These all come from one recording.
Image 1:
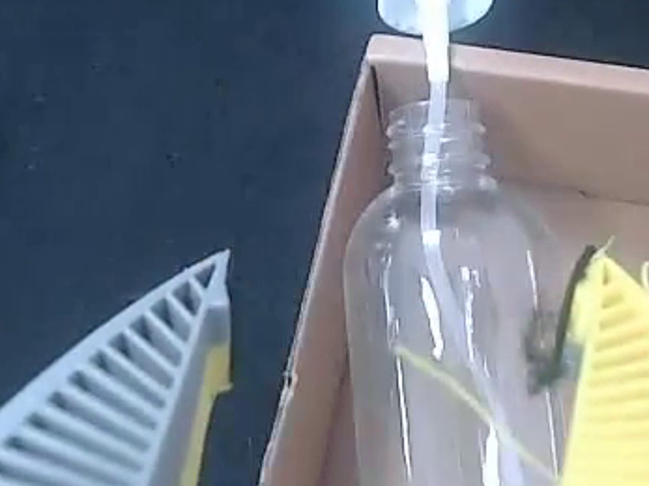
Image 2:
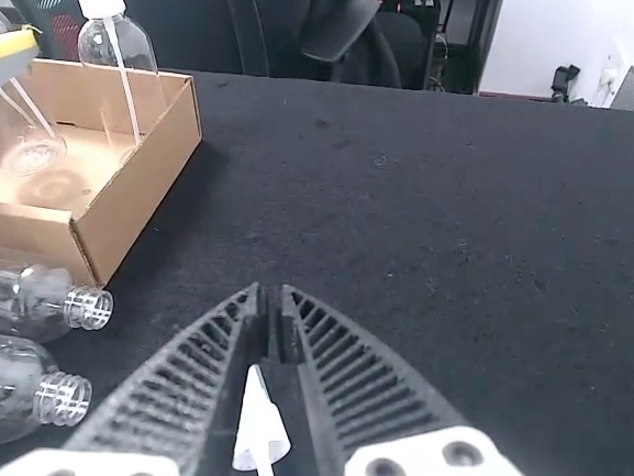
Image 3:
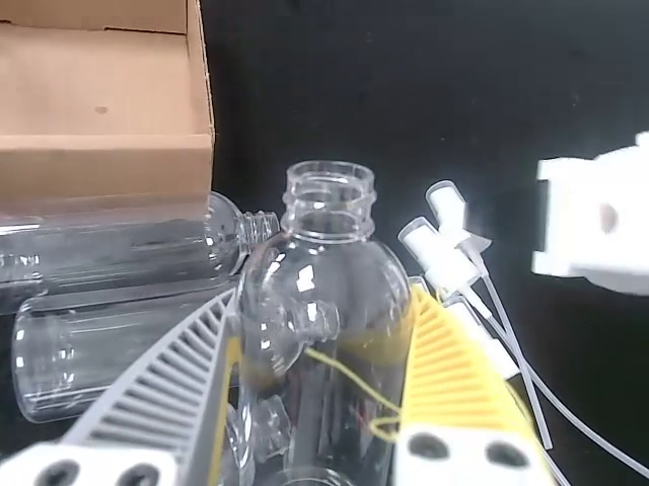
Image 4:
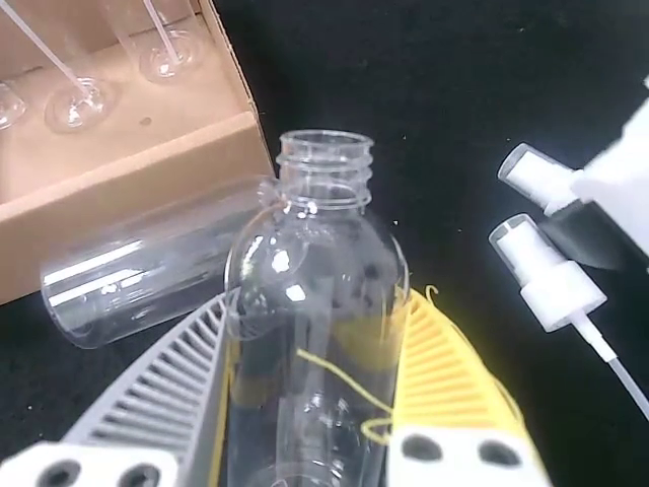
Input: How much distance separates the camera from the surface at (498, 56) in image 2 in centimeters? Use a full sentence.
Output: Along the camera's viewing axis, the surface at (498, 56) in image 2 is 162 centimeters out.
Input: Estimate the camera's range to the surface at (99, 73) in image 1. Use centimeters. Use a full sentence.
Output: Seen from the camera, the surface at (99, 73) in image 1 lies at a depth of 24 centimeters.
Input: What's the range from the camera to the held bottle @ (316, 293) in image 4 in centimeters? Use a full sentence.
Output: The distance from the camera to the held bottle @ (316, 293) in image 4 is 9 centimeters.
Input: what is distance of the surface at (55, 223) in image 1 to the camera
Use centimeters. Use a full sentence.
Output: The surface at (55, 223) in image 1 is at a depth of 23 centimeters.
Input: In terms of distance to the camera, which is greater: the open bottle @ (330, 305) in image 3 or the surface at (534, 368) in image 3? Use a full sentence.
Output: Between the open bottle @ (330, 305) in image 3 and the surface at (534, 368) in image 3, the one lying at greater depth is the surface at (534, 368) in image 3.
